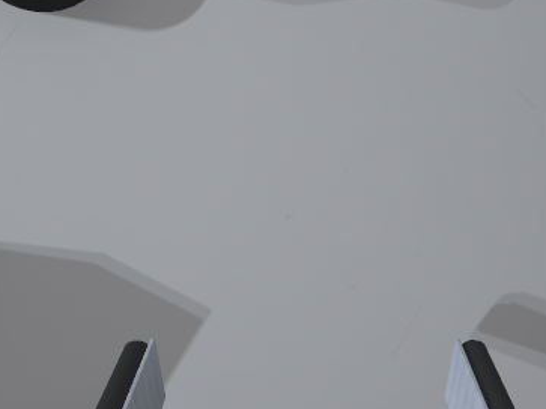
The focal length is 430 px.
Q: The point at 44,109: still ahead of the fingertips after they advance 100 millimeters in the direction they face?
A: No
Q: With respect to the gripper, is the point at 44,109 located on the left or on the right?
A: Pretty sure it's left.
